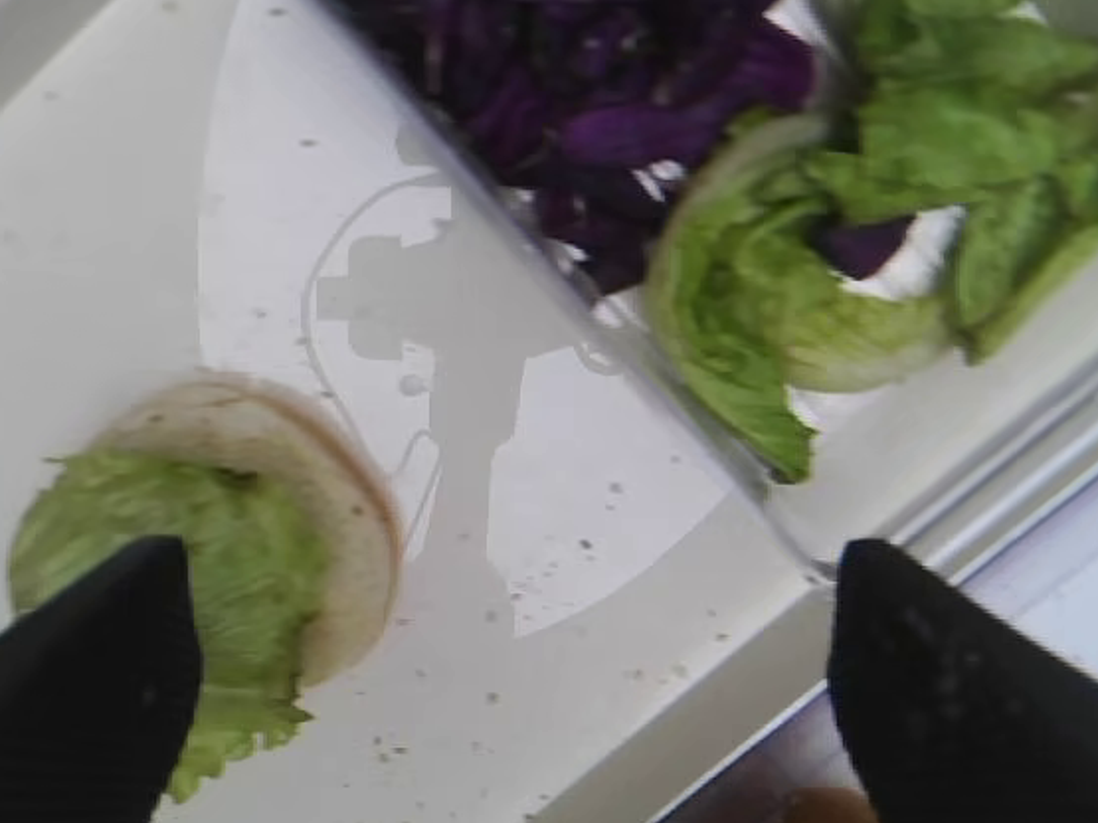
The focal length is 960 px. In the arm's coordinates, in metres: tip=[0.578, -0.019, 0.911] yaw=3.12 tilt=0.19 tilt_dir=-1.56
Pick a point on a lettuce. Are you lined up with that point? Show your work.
Lettuce: pixel (258, 554)
Where the gripper would land: (515, 377)
Offset right in the image ≈ -0.060 m
Offset up in the image ≈ -0.036 m
Image right, in the arm's axes = (cos(yaw), sin(yaw)) = (cos(3.12), sin(3.12)) = (-1.000, 0.022)
Image up, in the arm's axes = (-sin(yaw), cos(yaw)) = (-0.022, -1.000)
Move = offset right × image right + offset up × image up = -0.060 × (-1.000, 0.022) + (-0.036) × (-0.022, -1.000) = (0.061, 0.035) m
Goal = tip + move = (0.578, -0.019) + (0.061, 0.035) = (0.639, 0.016) m
Distance to move = √(0.061² + 0.035²) = 0.070 m
Lined up (within 0.02 m)? 0.070 ≥ 0.02, so no
